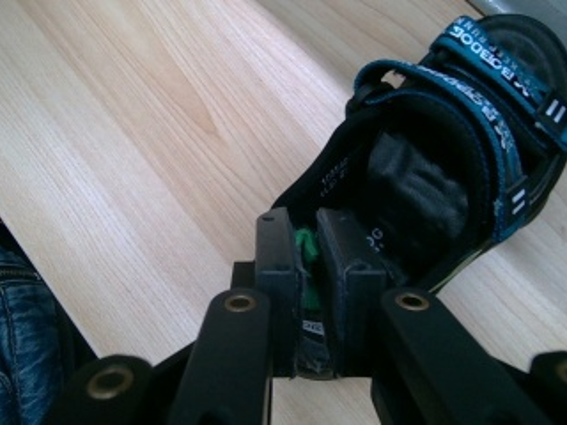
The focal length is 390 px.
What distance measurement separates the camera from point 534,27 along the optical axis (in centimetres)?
16.5

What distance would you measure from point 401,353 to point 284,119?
0.166 metres

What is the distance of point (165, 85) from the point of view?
0.216 m

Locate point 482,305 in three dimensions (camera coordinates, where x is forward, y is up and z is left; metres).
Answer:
(0.190, -0.045, -0.097)

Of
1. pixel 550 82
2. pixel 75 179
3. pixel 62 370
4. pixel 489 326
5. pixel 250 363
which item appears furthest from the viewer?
pixel 62 370

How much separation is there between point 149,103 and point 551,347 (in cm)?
24.1

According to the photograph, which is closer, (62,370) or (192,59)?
(192,59)

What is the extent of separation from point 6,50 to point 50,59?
3.0cm

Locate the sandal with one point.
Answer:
[445,160]

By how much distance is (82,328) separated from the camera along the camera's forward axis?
19.5 centimetres

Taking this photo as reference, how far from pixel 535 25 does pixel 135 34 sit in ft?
0.670

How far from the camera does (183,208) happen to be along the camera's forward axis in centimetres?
20.4

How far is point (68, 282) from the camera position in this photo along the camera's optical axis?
0.200 m

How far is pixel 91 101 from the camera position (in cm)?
21.7

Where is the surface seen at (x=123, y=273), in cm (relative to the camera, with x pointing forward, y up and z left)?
(20.0, -3.2, 8.4)

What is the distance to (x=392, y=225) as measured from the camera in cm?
14.8

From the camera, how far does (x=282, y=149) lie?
207 millimetres

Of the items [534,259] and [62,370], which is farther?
[62,370]
